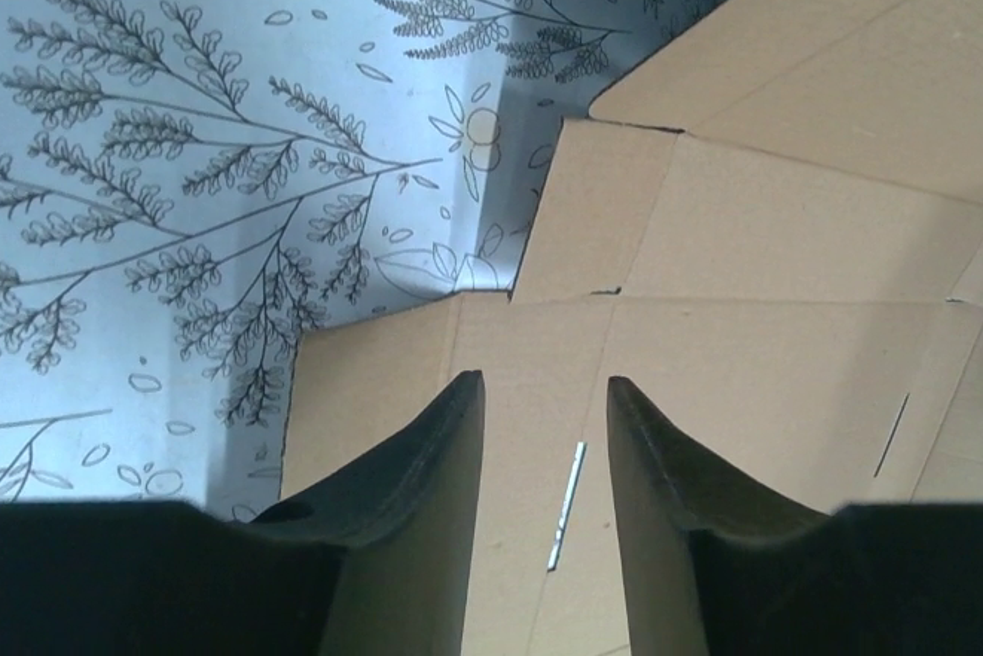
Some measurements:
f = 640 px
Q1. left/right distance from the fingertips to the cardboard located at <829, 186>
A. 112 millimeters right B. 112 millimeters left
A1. A

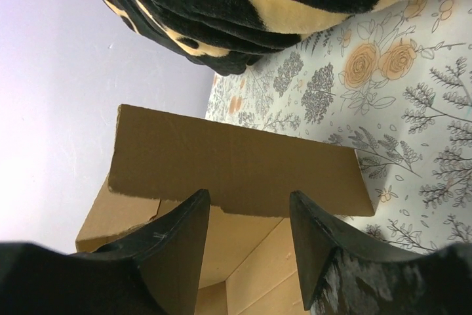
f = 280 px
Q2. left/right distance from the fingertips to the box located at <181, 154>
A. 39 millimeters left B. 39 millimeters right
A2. A

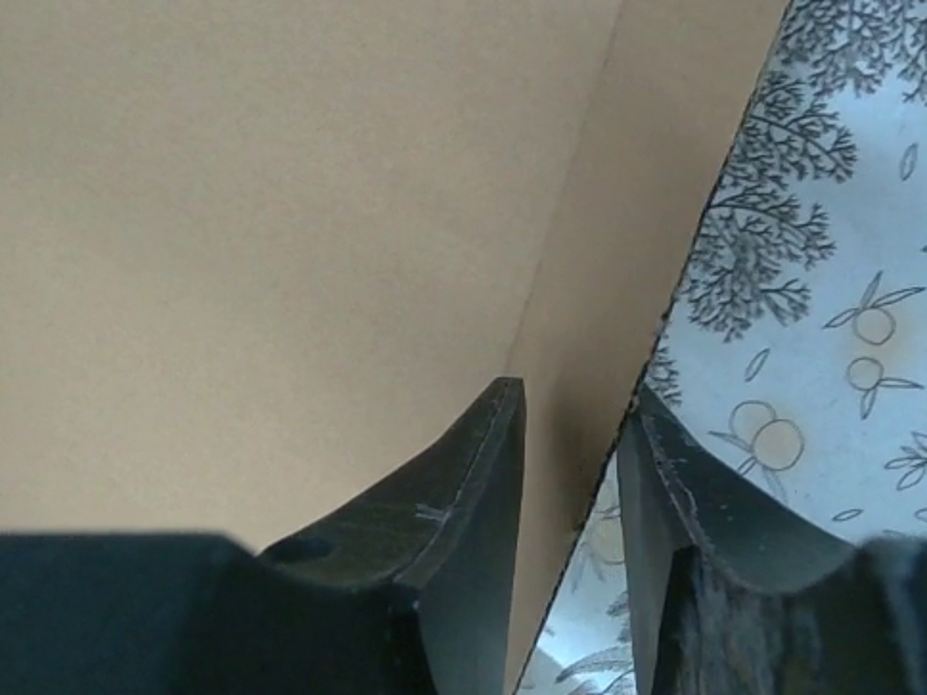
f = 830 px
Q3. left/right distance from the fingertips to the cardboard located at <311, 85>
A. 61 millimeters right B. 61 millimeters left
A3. B

